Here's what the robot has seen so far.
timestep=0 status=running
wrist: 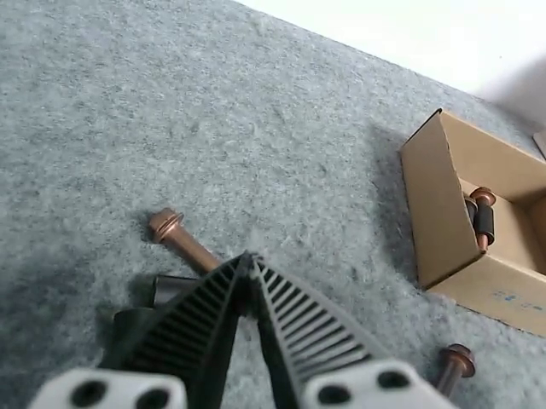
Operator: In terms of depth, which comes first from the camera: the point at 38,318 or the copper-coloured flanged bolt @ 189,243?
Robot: The point at 38,318
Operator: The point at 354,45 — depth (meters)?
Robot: 0.441 m
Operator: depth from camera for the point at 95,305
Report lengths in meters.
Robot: 0.164 m
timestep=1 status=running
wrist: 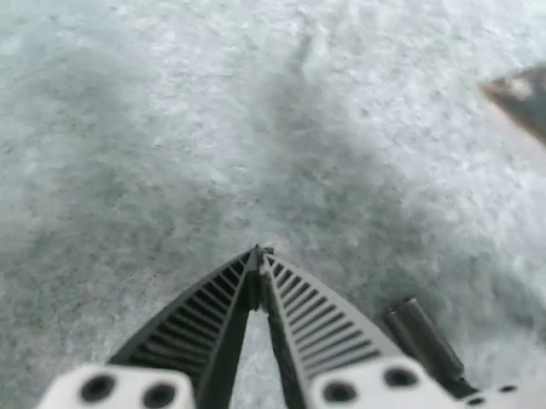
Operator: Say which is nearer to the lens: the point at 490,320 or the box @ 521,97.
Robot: The point at 490,320
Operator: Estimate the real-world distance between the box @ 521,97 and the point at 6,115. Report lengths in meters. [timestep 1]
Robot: 0.276 m
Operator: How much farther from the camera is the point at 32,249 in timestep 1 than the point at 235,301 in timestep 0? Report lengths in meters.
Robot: 0.062 m
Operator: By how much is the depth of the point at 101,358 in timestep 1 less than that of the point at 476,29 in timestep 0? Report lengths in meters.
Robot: 0.287 m
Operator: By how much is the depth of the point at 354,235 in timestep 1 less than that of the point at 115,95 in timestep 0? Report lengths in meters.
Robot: 0.059 m
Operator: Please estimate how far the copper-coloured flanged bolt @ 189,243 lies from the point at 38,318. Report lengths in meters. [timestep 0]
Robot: 0.069 m
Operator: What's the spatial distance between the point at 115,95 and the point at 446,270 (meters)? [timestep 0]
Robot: 0.233 m
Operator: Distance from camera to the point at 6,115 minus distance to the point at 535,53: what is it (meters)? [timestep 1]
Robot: -0.031 m
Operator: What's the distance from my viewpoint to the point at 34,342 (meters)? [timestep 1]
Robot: 0.160 m
